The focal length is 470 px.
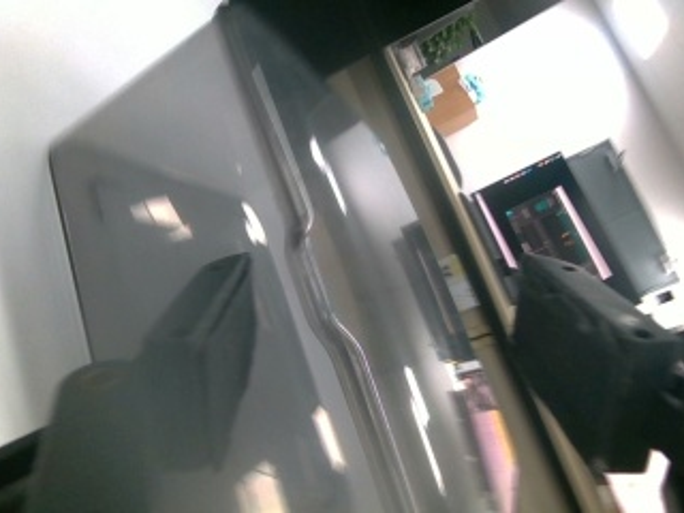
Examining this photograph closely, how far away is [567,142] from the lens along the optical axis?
371.2cm

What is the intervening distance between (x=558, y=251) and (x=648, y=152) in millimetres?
2564

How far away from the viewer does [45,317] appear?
0.165 m

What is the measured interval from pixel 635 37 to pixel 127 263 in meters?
4.347

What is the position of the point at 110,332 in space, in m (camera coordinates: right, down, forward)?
(-0.087, 0.028, 0.173)

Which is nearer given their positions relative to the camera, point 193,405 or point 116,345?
point 193,405

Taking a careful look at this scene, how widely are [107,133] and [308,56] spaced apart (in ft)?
3.981

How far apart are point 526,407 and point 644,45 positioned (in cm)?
354.7

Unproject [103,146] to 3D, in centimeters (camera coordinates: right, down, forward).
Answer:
(-9.6, -4.4, 18.5)

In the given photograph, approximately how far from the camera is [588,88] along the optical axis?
12.133ft

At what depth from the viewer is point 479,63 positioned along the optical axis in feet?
13.170

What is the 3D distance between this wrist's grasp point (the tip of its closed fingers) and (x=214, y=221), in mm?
71

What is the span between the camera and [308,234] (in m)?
0.127

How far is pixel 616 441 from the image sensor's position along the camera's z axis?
72 mm

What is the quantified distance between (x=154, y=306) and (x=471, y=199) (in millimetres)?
1752

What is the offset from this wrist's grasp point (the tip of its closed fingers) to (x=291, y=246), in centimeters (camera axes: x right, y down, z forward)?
(-2.3, -1.1, 1.2)

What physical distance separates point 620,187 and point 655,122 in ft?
1.984

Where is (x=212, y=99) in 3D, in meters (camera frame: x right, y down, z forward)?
(-0.046, -0.055, 0.163)

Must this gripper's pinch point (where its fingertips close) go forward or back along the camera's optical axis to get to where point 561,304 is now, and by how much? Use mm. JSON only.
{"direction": "back", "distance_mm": 30}

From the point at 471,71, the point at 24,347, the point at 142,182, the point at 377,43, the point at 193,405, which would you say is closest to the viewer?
the point at 193,405

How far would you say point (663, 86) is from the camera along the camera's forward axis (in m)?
3.394

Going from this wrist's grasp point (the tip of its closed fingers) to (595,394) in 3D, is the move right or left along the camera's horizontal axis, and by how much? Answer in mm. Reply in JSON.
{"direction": "right", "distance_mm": 32}

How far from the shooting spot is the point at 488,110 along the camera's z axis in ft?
12.946

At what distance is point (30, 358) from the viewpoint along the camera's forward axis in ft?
0.507

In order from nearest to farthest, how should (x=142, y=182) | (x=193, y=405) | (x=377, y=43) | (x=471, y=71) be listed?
(x=193, y=405) < (x=142, y=182) < (x=377, y=43) < (x=471, y=71)

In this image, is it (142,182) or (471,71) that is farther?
(471,71)
